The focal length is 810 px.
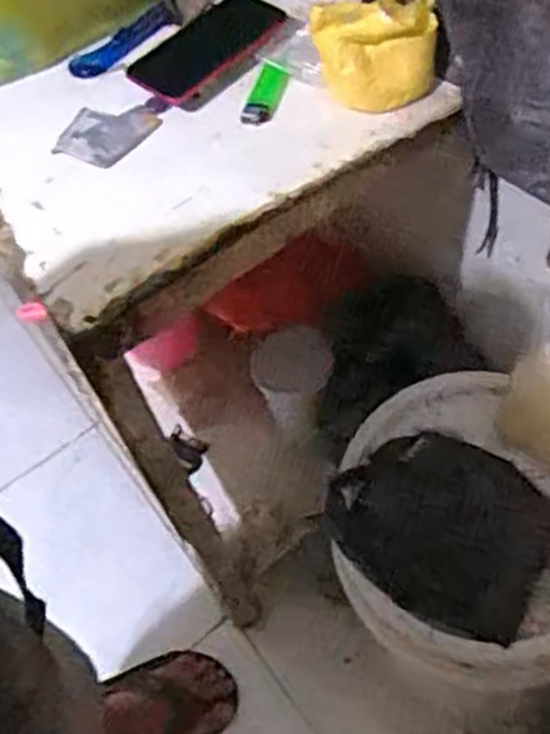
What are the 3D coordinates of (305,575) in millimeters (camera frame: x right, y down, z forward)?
(44, 282, 1165)

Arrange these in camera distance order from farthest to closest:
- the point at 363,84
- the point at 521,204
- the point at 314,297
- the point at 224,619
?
the point at 224,619 > the point at 314,297 > the point at 521,204 > the point at 363,84

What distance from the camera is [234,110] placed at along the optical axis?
714mm

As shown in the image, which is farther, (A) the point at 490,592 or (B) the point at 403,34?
(A) the point at 490,592

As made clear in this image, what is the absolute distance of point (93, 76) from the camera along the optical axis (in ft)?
2.532

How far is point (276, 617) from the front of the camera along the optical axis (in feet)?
3.859

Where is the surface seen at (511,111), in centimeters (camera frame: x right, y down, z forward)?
(20.5, -22.1, 66.9)

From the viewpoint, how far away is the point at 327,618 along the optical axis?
115.2 centimetres

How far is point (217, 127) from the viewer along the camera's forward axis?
2.308 ft

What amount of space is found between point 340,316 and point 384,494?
0.278 meters

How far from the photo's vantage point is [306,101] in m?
0.713

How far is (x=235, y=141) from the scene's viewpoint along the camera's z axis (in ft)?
2.267

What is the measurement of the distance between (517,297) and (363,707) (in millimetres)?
594

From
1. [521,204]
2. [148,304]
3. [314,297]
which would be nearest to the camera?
[148,304]

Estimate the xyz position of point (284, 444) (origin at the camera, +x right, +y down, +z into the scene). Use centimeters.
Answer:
(1.4, 10.2, 112.8)

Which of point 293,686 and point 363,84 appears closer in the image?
point 363,84

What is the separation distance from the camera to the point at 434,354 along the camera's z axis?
1003 mm

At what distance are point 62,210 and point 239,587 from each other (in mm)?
684

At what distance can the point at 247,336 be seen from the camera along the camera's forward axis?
1.119 m

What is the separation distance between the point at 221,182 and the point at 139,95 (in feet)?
0.491

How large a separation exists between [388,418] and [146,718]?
0.554m

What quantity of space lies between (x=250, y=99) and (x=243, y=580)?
0.713 m

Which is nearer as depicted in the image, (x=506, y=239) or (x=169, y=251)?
(x=169, y=251)
